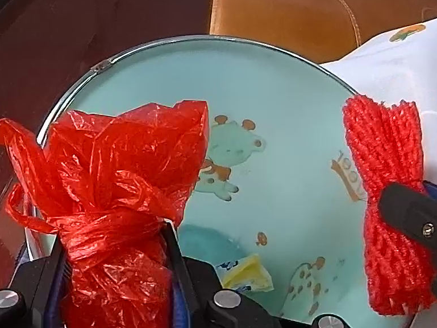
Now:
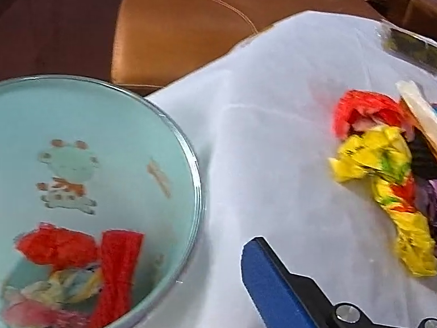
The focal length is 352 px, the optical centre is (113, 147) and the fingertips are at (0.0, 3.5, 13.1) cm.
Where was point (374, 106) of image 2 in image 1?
out of view
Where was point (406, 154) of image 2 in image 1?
out of view
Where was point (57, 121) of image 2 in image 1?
[228, 93]
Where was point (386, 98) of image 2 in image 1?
out of view
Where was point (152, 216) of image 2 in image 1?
[308, 214]
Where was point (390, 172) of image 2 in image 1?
out of view
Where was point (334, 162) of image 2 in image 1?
out of view
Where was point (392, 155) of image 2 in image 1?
out of view
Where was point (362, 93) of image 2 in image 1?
out of view
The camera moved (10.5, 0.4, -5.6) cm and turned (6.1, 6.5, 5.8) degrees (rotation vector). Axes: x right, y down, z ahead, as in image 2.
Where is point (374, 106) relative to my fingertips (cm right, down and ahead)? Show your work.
In image 1: out of view, so can't triangulate
Depth by eye ≈ 19.8 cm
Right of the camera ≈ 18.6 cm
Down from the camera ≈ -2.9 cm
From the fingertips = (right, down, depth) − fingertips = (18.6, -2.9, 19.8) − (0.0, 3.5, 13.1) = (18.6, -6.4, 6.7) cm
Is that point where the fingertips would close? no
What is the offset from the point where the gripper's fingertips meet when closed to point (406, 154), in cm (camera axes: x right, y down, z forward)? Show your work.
In image 1: out of view, so can't triangulate
Depth by eye ≈ 16.3 cm
Right of the camera ≈ 18.4 cm
Down from the camera ≈ 0.4 cm
From the fingertips = (right, down, depth) − fingertips = (18.4, 0.4, 16.3) − (0.0, 3.5, 13.1) = (18.4, -3.1, 3.2) cm
Is that point where the fingertips would close? no
